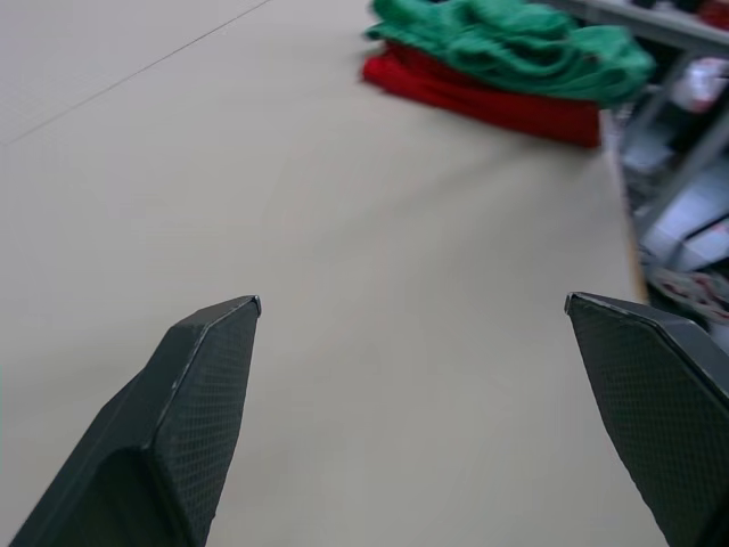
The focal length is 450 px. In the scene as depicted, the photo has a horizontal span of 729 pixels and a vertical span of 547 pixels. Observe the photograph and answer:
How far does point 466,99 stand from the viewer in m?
0.38

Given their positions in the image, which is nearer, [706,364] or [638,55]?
[706,364]

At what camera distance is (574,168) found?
34.4 cm

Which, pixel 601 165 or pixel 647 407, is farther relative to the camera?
pixel 601 165

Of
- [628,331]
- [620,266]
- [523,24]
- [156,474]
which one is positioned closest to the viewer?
[156,474]

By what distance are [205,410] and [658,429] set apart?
0.233ft

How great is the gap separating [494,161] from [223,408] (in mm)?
298

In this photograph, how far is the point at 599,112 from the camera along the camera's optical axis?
36.1cm

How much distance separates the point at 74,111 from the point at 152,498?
1.004ft

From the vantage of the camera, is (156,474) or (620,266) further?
(620,266)

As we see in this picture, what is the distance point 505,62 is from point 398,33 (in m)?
0.11

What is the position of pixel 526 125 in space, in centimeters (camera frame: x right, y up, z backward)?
(13.5, 12.1, -37.1)

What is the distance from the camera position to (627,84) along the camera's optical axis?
338mm

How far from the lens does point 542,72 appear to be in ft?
1.13

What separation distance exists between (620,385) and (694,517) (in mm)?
23

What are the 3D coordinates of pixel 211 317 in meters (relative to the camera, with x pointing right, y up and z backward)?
(-0.027, -0.008, -0.079)

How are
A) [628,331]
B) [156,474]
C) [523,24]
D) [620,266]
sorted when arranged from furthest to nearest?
[523,24] > [620,266] > [628,331] > [156,474]

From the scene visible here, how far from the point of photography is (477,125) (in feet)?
1.19

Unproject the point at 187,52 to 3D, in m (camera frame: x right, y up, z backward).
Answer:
(-0.146, 0.181, -0.369)

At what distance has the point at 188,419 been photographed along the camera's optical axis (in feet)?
0.21

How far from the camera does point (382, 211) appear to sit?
0.26 metres

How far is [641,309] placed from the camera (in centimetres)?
8.2

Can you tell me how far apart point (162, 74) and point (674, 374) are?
0.37 meters
